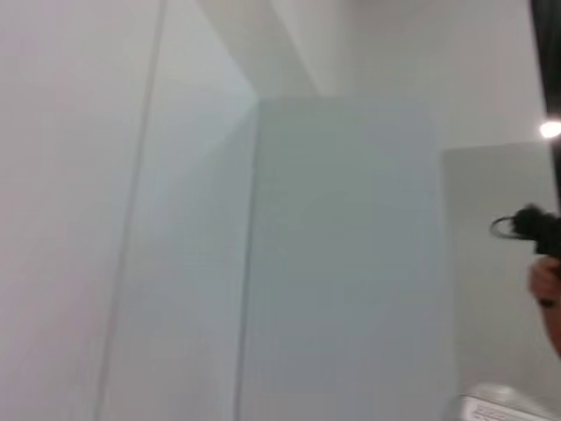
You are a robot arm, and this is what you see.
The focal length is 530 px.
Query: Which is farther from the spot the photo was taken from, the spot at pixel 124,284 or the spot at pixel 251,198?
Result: spot at pixel 251,198
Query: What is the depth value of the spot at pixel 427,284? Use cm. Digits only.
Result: 97.7
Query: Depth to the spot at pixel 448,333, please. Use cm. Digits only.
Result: 92.8
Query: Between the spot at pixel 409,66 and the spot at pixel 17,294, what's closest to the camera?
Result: spot at pixel 17,294
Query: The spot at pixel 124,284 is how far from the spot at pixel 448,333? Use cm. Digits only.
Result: 56.0
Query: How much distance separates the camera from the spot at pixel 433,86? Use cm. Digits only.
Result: 223.2
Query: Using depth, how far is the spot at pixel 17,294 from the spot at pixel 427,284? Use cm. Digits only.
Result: 70.0
